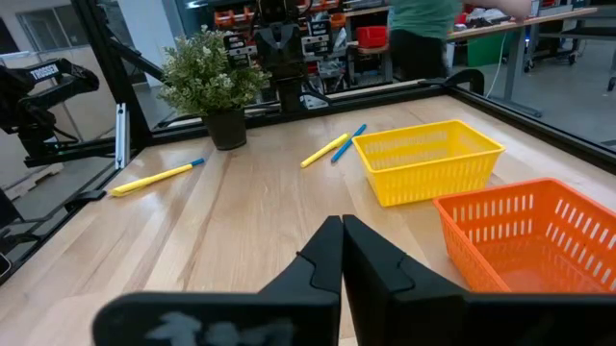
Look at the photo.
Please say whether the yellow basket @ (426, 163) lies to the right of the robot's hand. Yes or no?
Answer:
yes
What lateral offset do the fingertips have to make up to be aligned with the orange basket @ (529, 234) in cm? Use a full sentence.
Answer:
Measured left/right from the fingertips, the orange basket @ (529, 234) sits 19.4 centimetres right.
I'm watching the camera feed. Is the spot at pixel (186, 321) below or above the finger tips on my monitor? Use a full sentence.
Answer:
In the photo, the spot at pixel (186, 321) is below the finger tips.
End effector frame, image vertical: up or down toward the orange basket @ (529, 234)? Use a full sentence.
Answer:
Aiming the end effector at the orange basket @ (529, 234) requires, in the camera image, a move down.
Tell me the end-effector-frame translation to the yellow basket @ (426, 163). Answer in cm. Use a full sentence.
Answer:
In the end effector's own frame, reaching the yellow basket @ (426, 163) takes a move of 11.5 centimetres right, 5.1 centimetres down and 22.0 centimetres forward.
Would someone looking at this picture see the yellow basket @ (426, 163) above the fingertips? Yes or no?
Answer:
Yes.
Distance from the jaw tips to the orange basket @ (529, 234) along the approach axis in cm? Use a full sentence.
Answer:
The fingertips would draw level with the orange basket @ (529, 234) after a forward move of 15.3 centimetres.
